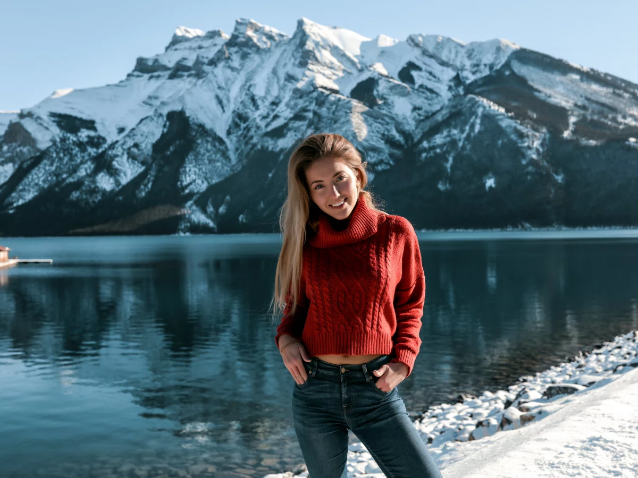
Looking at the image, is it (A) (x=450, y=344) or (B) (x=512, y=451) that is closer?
(B) (x=512, y=451)

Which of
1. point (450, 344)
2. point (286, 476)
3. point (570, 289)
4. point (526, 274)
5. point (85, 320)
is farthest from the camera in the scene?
point (526, 274)

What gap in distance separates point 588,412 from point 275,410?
13568 mm

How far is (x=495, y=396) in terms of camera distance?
63.0 feet

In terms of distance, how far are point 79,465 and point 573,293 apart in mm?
47391

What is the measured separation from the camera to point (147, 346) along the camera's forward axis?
34.1m

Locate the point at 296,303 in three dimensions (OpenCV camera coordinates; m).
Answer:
(-0.16, 0.46, 4.12)

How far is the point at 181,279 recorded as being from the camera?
76.8 metres

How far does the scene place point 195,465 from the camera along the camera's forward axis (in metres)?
15.8

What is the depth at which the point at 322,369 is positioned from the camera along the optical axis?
12.7 ft

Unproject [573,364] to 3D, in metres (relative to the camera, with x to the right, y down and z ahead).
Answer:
(10.59, 5.20, 24.34)

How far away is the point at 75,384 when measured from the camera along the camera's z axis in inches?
1008

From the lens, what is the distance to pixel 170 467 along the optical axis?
51.8 ft

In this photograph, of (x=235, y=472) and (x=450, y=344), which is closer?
(x=235, y=472)

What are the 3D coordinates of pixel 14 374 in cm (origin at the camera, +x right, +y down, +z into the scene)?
(-1453, 648, 2777)

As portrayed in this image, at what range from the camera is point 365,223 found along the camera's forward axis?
12.8 ft

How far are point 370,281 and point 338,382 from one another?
0.70 m

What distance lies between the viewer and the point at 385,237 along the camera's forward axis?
12.7 feet

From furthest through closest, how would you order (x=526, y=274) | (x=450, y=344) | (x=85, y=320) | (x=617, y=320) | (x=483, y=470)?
(x=526, y=274) → (x=85, y=320) → (x=617, y=320) → (x=450, y=344) → (x=483, y=470)

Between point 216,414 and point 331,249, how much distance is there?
59.4 feet

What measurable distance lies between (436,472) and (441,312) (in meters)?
42.3

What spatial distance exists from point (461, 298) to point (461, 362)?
25.5m

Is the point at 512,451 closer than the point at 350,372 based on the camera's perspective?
No
